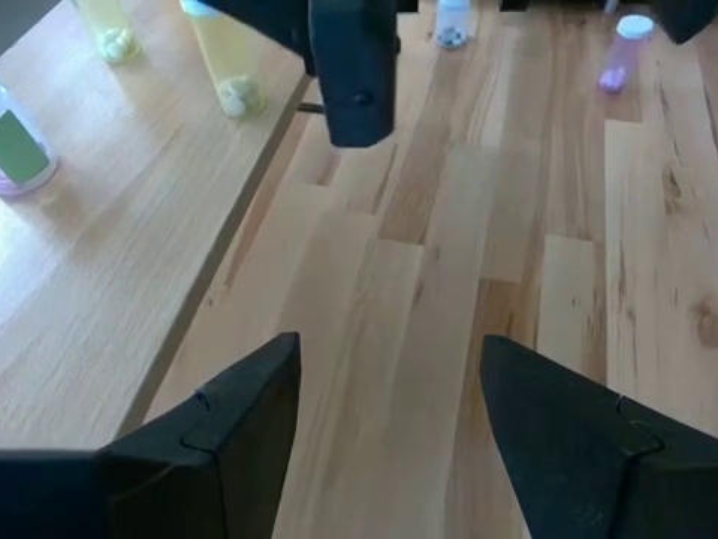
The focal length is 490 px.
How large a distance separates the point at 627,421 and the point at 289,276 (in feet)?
1.031

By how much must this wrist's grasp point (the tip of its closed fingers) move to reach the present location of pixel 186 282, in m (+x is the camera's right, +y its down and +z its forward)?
(-0.079, -0.015, 0.085)

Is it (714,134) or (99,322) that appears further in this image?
(714,134)

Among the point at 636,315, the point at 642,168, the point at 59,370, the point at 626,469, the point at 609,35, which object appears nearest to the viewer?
the point at 626,469

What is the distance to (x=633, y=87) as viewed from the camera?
0.456 metres

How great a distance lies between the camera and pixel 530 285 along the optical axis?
1.143ft

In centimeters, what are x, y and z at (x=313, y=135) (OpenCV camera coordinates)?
(-4.3, -12.4, 45.2)

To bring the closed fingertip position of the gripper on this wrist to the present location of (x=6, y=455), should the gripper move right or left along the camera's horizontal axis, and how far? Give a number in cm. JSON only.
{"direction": "left", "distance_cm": 3.5}

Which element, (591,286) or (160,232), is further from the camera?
(591,286)

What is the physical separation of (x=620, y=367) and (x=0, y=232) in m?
0.352

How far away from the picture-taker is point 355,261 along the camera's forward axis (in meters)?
0.371

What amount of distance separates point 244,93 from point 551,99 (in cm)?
32.3

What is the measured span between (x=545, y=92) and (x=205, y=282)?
396mm

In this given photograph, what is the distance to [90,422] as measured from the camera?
6.50 inches

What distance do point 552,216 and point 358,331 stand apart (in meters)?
0.179

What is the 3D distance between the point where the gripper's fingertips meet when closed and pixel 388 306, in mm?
239

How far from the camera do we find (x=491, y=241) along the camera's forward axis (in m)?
0.372

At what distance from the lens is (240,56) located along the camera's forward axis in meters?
0.246

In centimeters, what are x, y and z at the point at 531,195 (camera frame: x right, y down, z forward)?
(14.0, -6.0, 39.4)

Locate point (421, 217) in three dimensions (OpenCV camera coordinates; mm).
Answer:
(50, -41, 388)

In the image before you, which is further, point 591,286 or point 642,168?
point 642,168

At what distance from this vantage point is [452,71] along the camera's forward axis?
0.490 m

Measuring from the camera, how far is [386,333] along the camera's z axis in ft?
1.103

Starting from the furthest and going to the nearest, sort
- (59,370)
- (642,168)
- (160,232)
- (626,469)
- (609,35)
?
(609,35), (642,168), (160,232), (59,370), (626,469)

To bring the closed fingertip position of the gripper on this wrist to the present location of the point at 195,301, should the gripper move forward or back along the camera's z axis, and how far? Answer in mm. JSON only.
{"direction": "forward", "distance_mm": 86}

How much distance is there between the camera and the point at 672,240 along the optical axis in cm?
36.0

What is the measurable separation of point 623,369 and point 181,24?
353 mm
